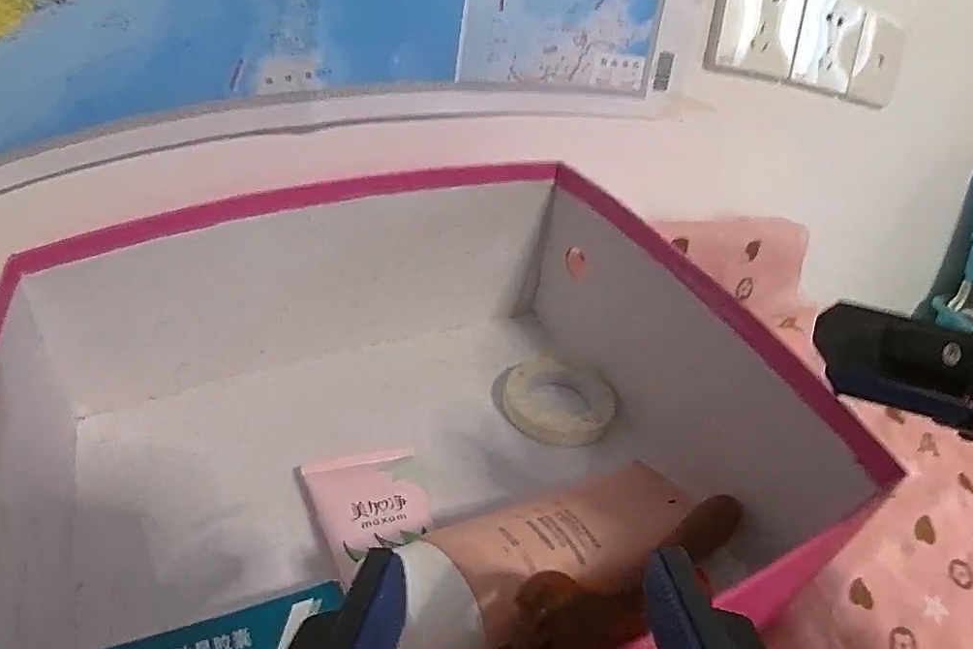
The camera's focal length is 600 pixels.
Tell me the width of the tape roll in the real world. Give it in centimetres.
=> About 6.0 cm
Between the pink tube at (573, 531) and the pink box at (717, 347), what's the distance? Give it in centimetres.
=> About 9.7 cm
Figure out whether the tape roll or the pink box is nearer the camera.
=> The pink box
